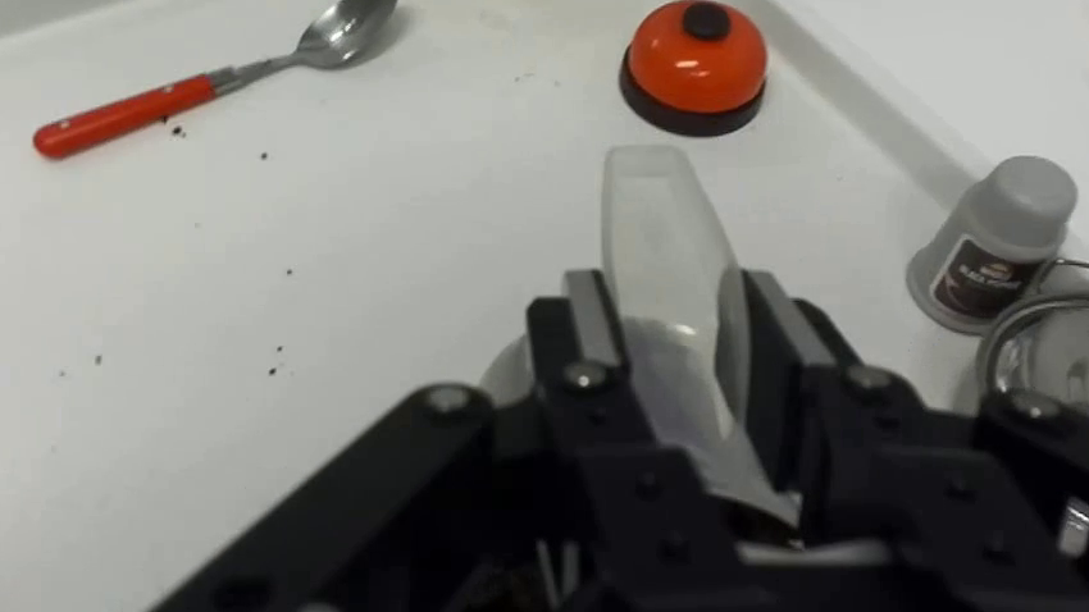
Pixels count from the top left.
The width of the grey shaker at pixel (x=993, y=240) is 4 cm.
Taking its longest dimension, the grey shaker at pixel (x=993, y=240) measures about 8 cm.
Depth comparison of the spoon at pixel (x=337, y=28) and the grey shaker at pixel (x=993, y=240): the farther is the spoon.
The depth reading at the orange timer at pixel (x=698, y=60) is 43 cm.
